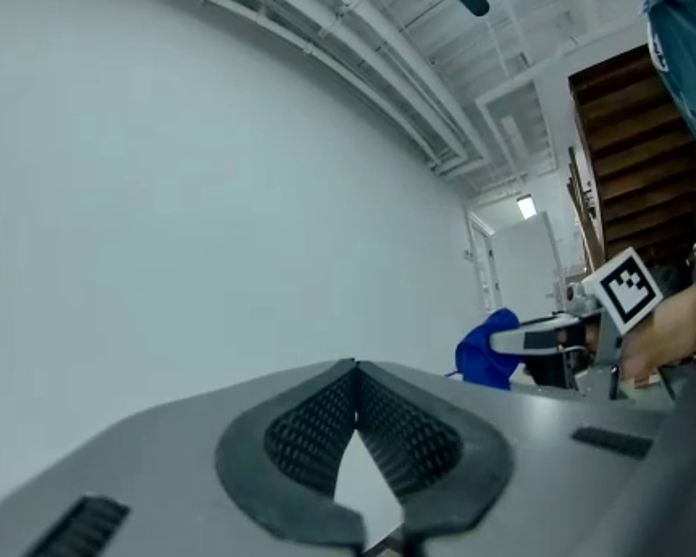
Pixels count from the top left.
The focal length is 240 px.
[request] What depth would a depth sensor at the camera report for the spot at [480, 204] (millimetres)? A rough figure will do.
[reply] 2650 millimetres
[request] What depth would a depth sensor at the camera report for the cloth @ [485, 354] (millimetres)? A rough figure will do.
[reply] 269 millimetres
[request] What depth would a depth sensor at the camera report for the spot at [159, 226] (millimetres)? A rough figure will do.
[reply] 572 millimetres
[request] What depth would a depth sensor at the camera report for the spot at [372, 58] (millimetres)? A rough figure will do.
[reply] 946 millimetres
